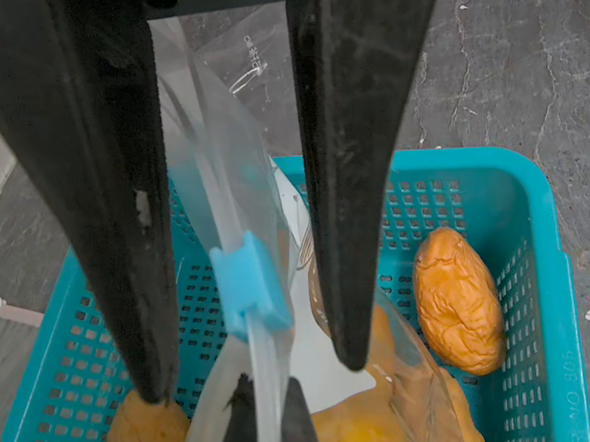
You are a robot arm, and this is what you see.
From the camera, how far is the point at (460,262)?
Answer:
Estimated at 32.7 centimetres.
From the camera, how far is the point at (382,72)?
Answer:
Estimated at 6.4 centimetres.
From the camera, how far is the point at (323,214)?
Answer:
Estimated at 7.7 centimetres.
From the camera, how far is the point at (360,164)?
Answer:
Estimated at 7.1 centimetres.
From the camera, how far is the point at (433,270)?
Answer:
Estimated at 32.9 centimetres.
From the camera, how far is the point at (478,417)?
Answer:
Estimated at 34.9 centimetres.
